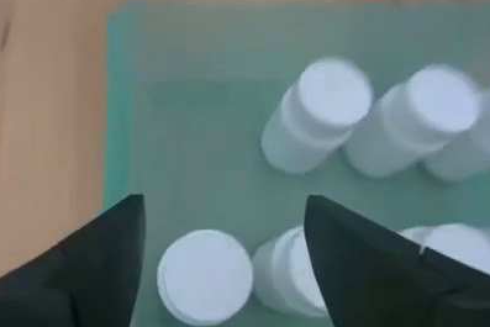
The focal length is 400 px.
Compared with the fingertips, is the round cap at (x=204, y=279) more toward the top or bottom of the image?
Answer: Bottom.
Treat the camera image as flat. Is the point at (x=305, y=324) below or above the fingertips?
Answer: Below.
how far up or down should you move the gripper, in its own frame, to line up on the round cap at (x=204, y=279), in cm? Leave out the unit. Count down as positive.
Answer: 4
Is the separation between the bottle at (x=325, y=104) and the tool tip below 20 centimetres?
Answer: Yes.
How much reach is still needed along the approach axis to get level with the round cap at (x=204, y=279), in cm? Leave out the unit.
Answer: 3
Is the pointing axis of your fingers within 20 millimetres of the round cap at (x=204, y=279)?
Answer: No.
